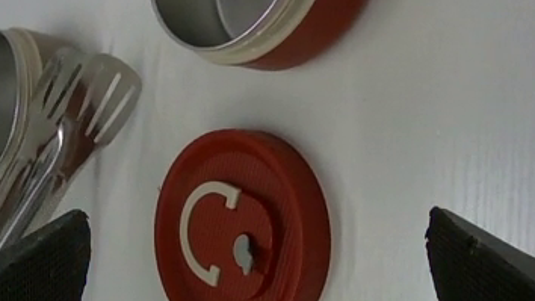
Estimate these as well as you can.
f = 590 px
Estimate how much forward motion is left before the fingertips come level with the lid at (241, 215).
Around 8.9 cm to go.
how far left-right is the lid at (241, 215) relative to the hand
Close to 0.9 cm to the left.
